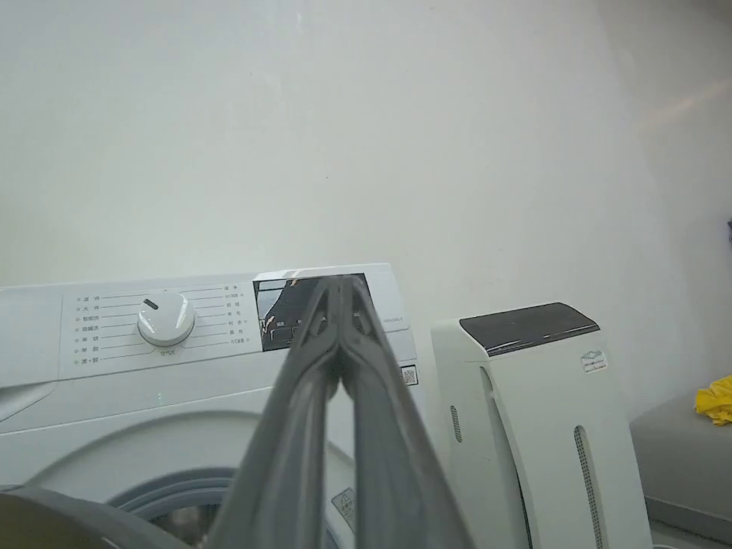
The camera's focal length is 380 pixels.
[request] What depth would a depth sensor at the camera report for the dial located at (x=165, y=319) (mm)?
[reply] 393 millimeters
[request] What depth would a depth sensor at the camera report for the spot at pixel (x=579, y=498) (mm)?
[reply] 716 millimeters
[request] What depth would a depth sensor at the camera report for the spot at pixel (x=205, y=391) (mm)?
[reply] 392 millimeters
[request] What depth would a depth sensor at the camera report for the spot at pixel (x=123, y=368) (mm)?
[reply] 371 millimeters
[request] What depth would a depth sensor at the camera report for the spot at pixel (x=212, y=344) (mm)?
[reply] 410 millimeters
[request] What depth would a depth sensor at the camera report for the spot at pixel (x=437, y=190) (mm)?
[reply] 1137 millimeters
